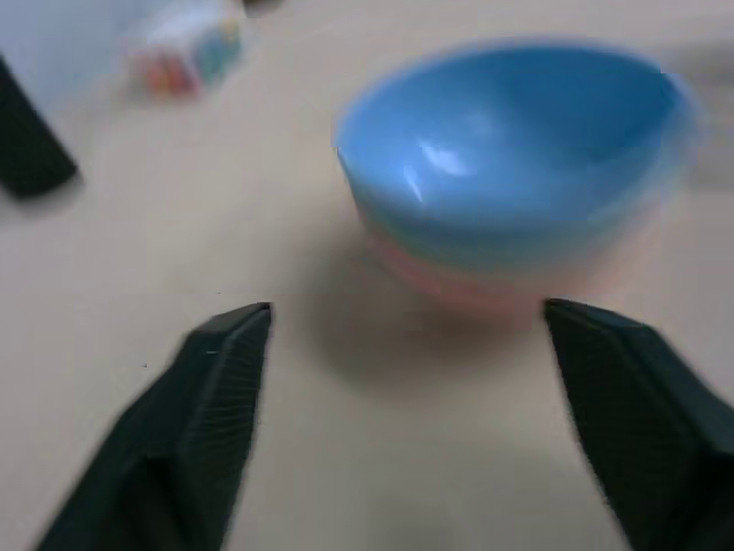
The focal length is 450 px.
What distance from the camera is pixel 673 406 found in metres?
0.061

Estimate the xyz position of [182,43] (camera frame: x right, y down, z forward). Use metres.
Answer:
(-0.205, -0.255, 0.488)

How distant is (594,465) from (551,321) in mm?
30

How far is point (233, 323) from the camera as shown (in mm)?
87

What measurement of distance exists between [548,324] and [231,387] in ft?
0.222

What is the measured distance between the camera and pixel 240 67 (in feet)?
1.699

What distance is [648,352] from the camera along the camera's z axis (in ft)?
0.229

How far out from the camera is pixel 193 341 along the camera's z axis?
0.076 metres

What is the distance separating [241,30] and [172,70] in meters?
0.106

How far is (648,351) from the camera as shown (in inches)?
2.75

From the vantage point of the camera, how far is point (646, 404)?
0.065m

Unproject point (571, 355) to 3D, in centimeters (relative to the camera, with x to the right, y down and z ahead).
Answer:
(4.0, 1.6, 9.0)

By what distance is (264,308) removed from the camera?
9.9 cm

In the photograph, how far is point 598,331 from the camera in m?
0.079

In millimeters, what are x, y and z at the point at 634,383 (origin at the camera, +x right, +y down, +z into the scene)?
(40, 16, 68)

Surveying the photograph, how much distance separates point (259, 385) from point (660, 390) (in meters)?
0.068

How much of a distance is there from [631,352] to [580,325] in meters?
0.015
